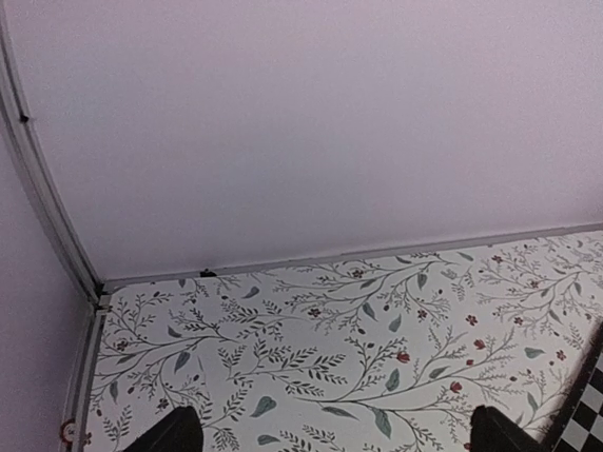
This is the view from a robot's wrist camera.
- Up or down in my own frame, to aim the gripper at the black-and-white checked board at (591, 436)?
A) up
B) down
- B
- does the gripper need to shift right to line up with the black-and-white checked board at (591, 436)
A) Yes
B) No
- A
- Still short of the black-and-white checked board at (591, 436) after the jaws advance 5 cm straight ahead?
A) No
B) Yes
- B
